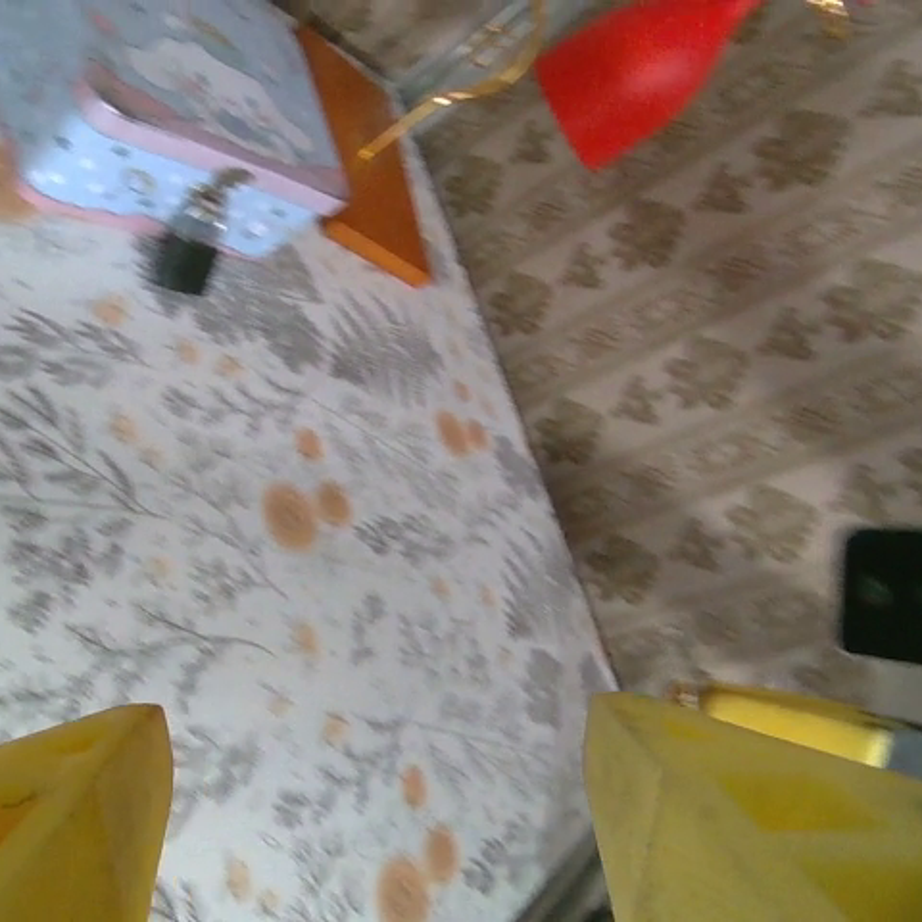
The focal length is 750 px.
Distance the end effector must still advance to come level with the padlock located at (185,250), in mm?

338 mm

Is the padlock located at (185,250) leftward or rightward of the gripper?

left

